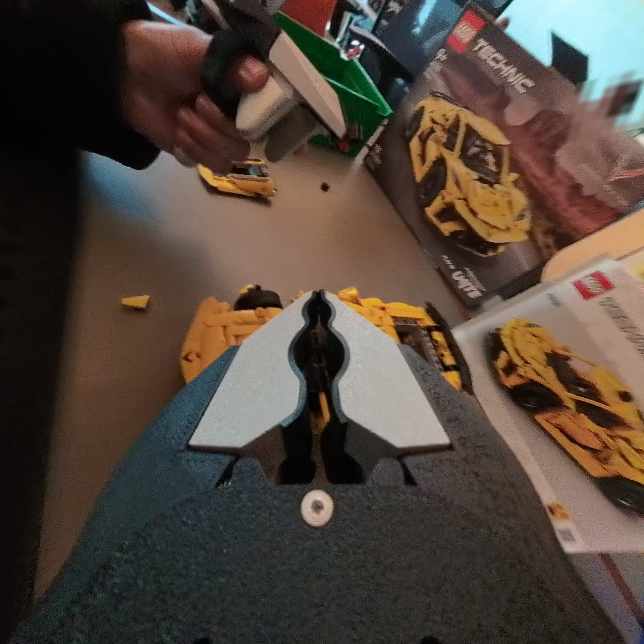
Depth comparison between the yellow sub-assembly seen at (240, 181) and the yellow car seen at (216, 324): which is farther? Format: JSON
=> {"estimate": "yellow sub-assembly"}
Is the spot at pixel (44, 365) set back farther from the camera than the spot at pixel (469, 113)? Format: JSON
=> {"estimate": false}
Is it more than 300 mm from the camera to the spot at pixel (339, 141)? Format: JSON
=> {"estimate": false}
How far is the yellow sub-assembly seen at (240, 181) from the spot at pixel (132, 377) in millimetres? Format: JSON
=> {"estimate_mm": 265}
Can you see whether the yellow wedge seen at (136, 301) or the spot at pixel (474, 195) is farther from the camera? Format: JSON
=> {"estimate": "spot at pixel (474, 195)"}
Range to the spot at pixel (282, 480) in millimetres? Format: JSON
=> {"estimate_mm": 207}
